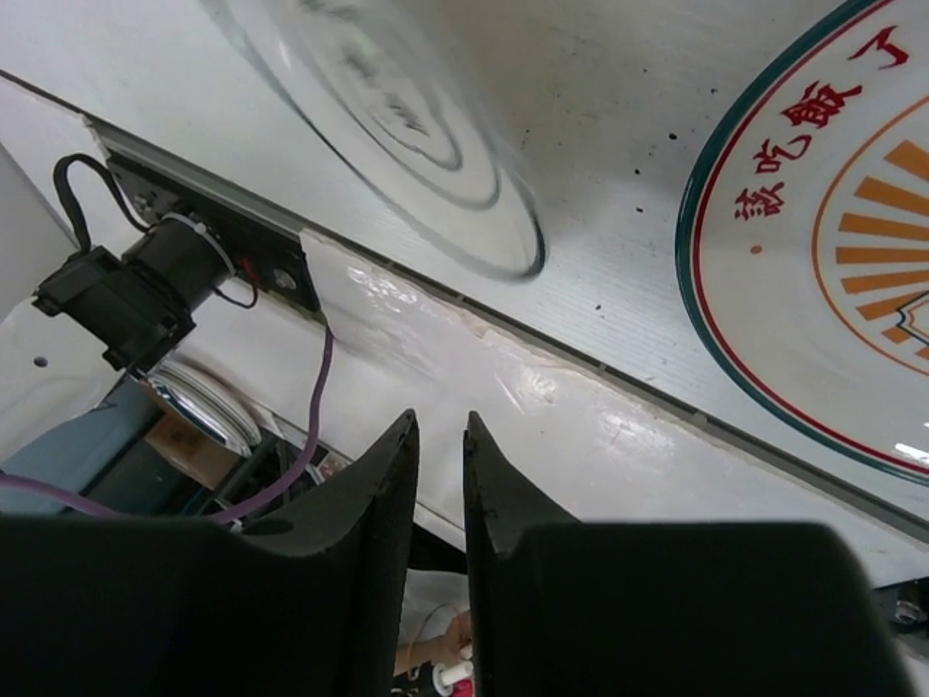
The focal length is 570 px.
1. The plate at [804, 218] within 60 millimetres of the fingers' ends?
no
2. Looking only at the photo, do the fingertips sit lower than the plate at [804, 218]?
yes
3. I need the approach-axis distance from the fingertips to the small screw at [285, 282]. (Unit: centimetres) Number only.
23.9
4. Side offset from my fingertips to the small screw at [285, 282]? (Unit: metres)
left: 0.134
